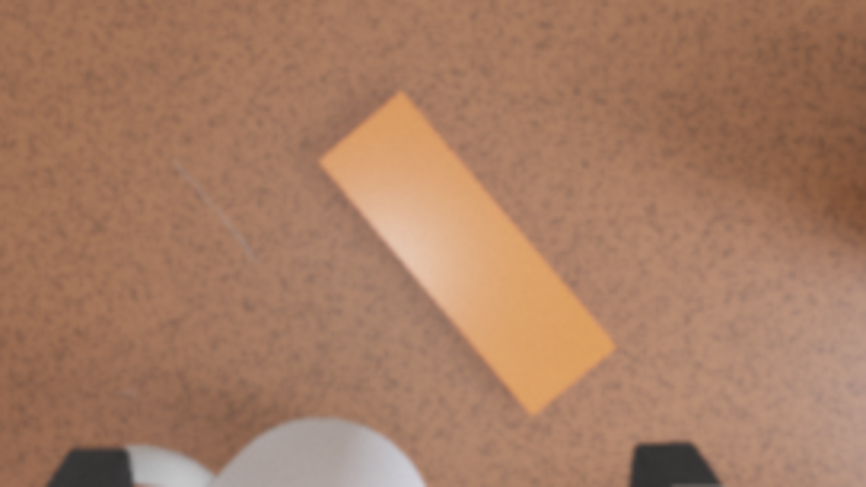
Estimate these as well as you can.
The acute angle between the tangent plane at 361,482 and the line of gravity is 1°.
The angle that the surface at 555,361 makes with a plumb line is 90°.
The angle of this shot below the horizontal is 87°.
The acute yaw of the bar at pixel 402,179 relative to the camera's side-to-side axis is 50°.
